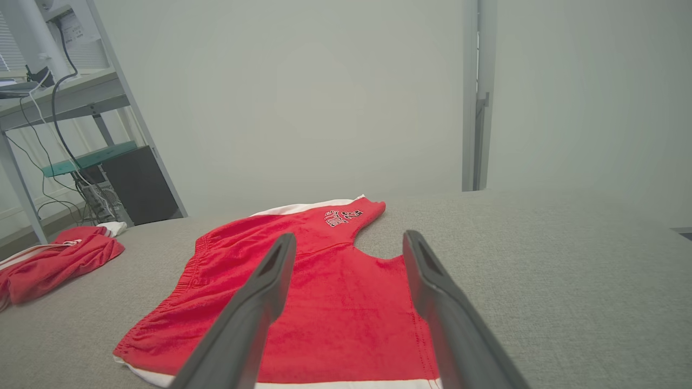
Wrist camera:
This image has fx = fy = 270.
(1) From the camera's point of view, is the surface at (267, 160) more than 1000mm away? Reply YES or NO.
Solution: NO.
(2) From the camera's point of view, is the surface at (410, 239) more than 170mm away? Reply YES or NO.
Solution: NO.
(3) From the camera's point of view, is the surface at (393, 362) more than 100mm away? Reply YES or NO.
Solution: YES.
(4) From the camera's point of view, is the surface at (439, 216) more than 170mm away? Reply YES or NO.
Solution: YES.
(5) From the camera's point of view, is the surface at (586, 326) more than 160mm away? Reply YES or NO.
Solution: YES.
(6) From the camera's point of view, is the surface at (619, 148) more than 400mm away? Reply YES or NO.
Solution: YES.
(7) For this image, determine the depth of the surface at (452, 116).
Solution: About 668mm.
(8) Say how far the surface at (410, 239) is from the surface at (619, 148).
Solution: About 847mm.
